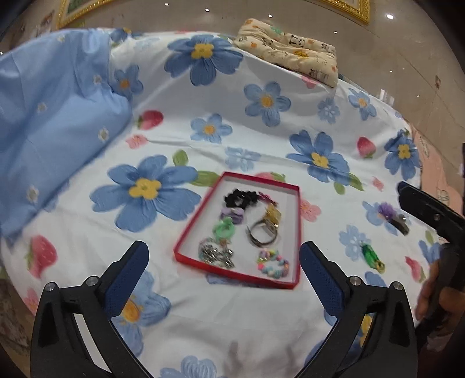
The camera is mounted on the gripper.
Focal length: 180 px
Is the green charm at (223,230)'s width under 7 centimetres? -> yes
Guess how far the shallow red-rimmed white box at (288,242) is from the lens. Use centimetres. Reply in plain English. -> 33.5 centimetres.
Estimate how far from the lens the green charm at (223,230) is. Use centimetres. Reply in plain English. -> I'd estimate 34.8 centimetres.
